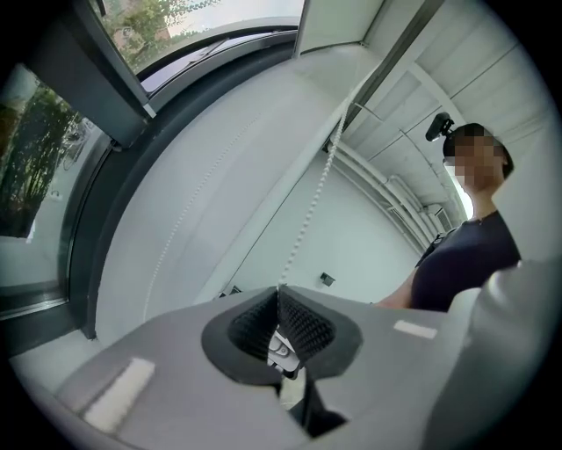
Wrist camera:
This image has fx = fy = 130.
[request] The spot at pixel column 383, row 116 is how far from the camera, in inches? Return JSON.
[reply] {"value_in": 40.4}
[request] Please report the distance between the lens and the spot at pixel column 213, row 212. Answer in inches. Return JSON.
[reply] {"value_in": 7.8}
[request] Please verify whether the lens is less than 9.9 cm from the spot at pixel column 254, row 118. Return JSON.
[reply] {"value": false}
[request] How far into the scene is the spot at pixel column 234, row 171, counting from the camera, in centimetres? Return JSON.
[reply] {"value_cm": 20.6}
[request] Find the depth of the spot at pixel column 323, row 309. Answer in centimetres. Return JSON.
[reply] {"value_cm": 6.6}
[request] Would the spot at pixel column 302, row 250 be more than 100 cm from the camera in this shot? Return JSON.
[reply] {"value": true}
